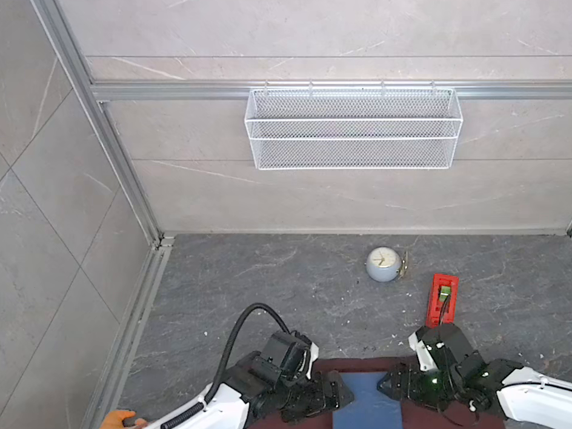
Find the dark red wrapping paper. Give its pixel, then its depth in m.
(393, 366), 0.799 m
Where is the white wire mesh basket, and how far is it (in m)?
(279, 136), 0.952 m
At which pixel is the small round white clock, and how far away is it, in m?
(383, 263), 1.110 m
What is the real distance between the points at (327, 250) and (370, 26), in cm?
54.9
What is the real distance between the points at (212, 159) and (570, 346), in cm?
95.0
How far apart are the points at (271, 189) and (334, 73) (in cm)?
35.2
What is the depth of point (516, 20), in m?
0.840
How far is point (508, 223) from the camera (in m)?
1.246
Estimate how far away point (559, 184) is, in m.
1.147
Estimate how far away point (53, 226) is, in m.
0.842
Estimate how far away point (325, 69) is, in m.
0.907
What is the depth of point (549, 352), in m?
1.001
